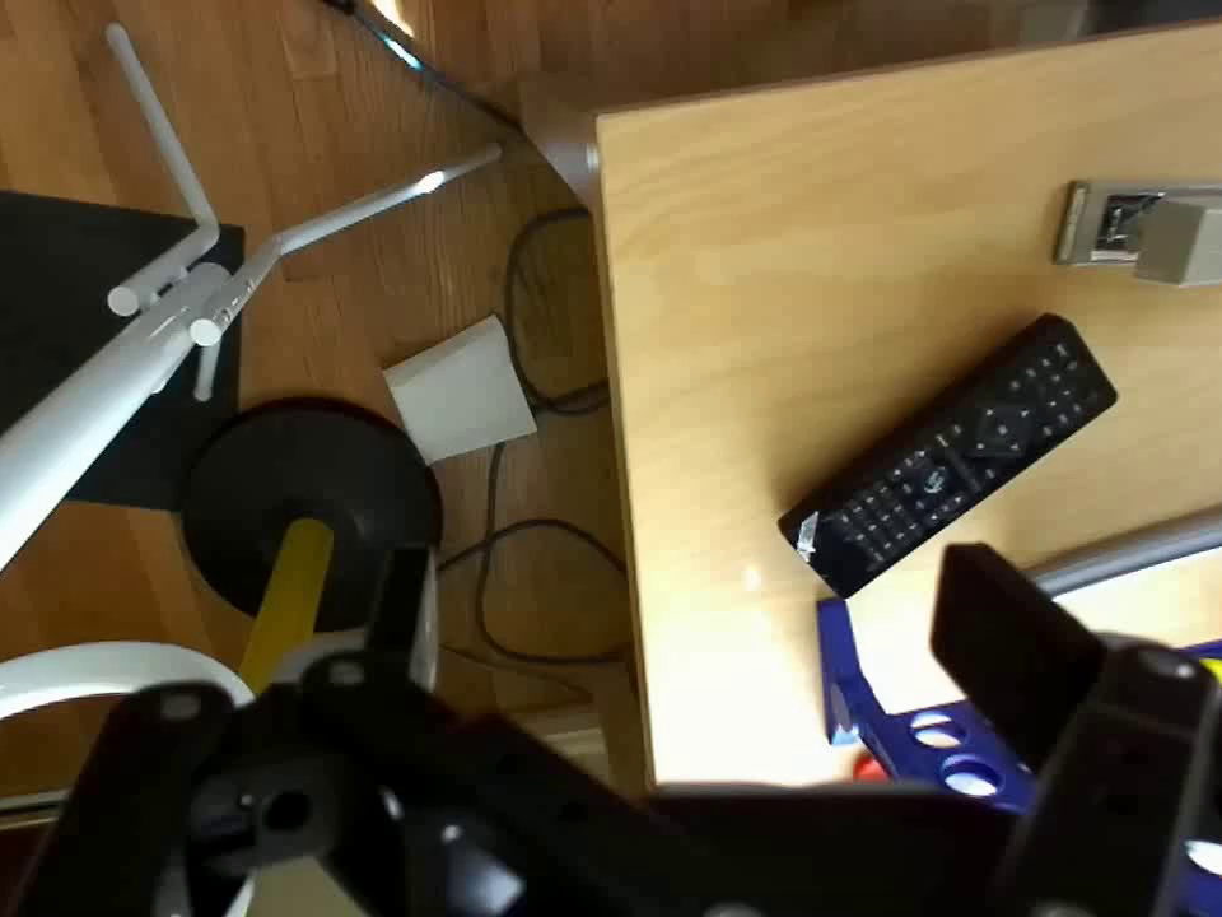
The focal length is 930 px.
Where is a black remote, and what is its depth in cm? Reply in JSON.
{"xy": [1035, 392], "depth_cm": 44.8}
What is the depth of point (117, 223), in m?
1.18
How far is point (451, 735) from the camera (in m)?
0.10
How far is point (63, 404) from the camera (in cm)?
48.6
